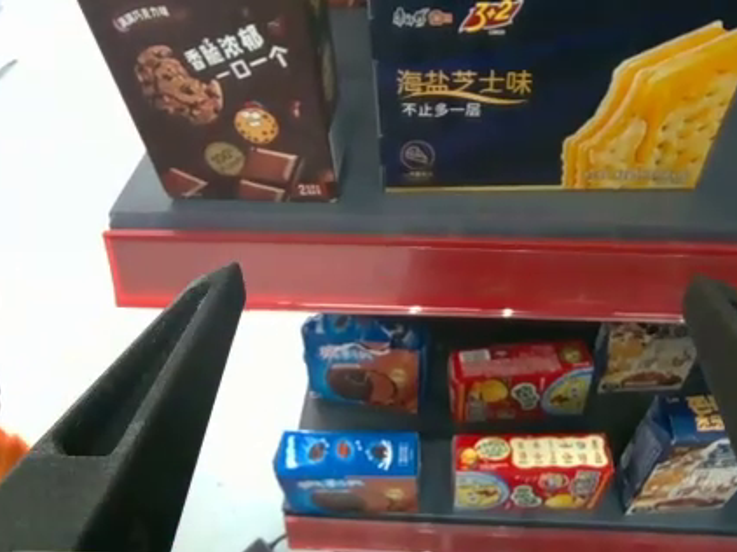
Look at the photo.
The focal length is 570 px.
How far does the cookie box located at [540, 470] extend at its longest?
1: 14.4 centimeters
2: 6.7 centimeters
1
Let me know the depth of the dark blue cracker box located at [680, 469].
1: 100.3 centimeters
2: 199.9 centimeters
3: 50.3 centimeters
3
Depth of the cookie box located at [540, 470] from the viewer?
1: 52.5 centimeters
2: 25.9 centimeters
1
